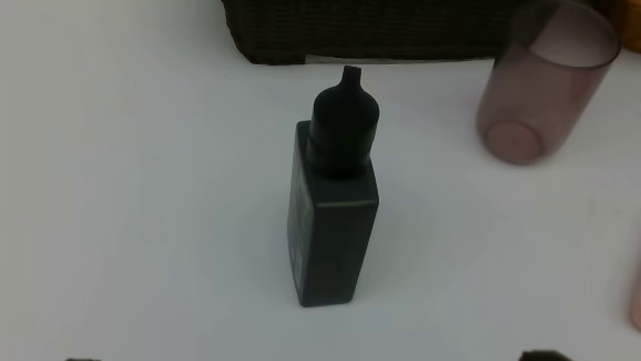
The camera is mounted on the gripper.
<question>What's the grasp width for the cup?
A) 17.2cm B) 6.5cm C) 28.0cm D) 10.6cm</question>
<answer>B</answer>
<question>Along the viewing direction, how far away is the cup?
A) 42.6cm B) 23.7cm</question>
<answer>A</answer>
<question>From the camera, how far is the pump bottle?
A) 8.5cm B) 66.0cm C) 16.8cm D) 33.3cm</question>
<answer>D</answer>
